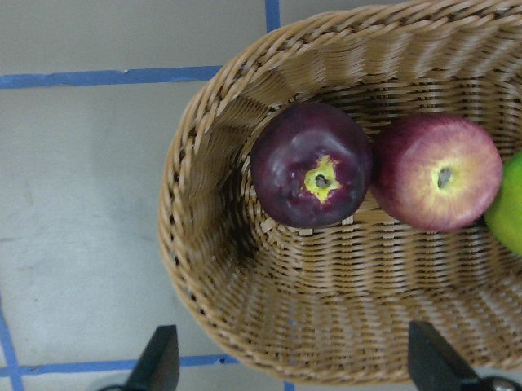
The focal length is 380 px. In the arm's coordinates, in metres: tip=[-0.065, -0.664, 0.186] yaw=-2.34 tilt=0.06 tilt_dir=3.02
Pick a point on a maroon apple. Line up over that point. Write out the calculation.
Maroon apple: pixel (311, 156)
Where the gripper would land: (271, 239)
Error right in the picture ≈ 0.020 m
Error up in the picture ≈ 0.070 m
Picture right, in the arm's axes = (cos(yaw), sin(yaw)) = (cos(-2.34), sin(-2.34)) = (-0.696, -0.718)
Picture up, in the arm's axes = (-sin(yaw), cos(yaw)) = (0.718, -0.696)
Move = error right × picture right + error up × picture up = 0.020 × (-0.696, -0.718) + 0.070 × (0.718, -0.696) = (0.036, -0.063) m
Target = tip + move = (-0.065, -0.664) + (0.036, -0.063) = (-0.029, -0.727) m
Distance to move = √(0.036² + (-0.063)²) = 0.073 m
Lined up before moving (within 0.02 m)? 0.073 ≥ 0.02, so no
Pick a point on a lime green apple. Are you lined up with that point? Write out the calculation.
Lime green apple: pixel (502, 216)
Where the gripper would land: (271, 239)
Error right in the picture ≈ 0.157 m
Error up in the picture ≈ 0.023 m
Picture right, in the arm's axes = (cos(yaw), sin(yaw)) = (cos(-2.34), sin(-2.34)) = (-0.696, -0.718)
Picture up, in the arm's axes = (-sin(yaw), cos(yaw)) = (0.718, -0.696)
Move = error right × picture right + error up × picture up = 0.157 × (-0.696, -0.718) + 0.023 × (0.718, -0.696) = (-0.093, -0.129) m
Target = tip + move = (-0.065, -0.664) + (-0.093, -0.129) = (-0.158, -0.793) m
Distance to move = √((-0.093)² + (-0.129)²) = 0.159 m
Lined up (within 0.02 m)? 0.159 ≥ 0.02, so no
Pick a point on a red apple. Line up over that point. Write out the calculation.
Red apple: pixel (437, 177)
Where the gripper would land: (271, 239)
Error right in the picture ≈ 0.097 m
Error up in the picture ≈ 0.055 m
Picture right, in the arm's axes = (cos(yaw), sin(yaw)) = (cos(-2.34), sin(-2.34)) = (-0.696, -0.718)
Picture up, in the arm's axes = (-sin(yaw), cos(yaw)) = (0.718, -0.696)
Move = error right × picture right + error up × picture up = 0.097 × (-0.696, -0.718) + 0.055 × (0.718, -0.696) = (-0.028, -0.108) m
Target = tip + move = (-0.065, -0.664) + (-0.028, -0.108) = (-0.093, -0.772) m
Distance to move = √((-0.028)² + (-0.108)²) = 0.112 m
Lined up before moving (within 0.02 m)? 0.112 ≥ 0.02, so no
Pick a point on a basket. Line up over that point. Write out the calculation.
Basket: pixel (311, 305)
Where the gripper would land: (271, 239)
Error right in the picture ≈ 0.030 m
Error up in the picture ≈ -0.052 m
Picture right, in the arm's axes = (cos(yaw), sin(yaw)) = (cos(-2.34), sin(-2.34)) = (-0.696, -0.718)
Picture up, in the arm's axes = (-sin(yaw), cos(yaw)) = (0.718, -0.696)
Move = error right × picture right + error up × picture up = 0.030 × (-0.696, -0.718) + (-0.052) × (0.718, -0.696) = (-0.058, 0.015) m
Target = tip + move = (-0.065, -0.664) + (-0.058, 0.015) = (-0.123, -0.649) m
Distance to move = √((-0.058)² + 0.015²) = 0.060 m
Lined up before moving (within 0.02 m)? 0.060 ≥ 0.02, so no
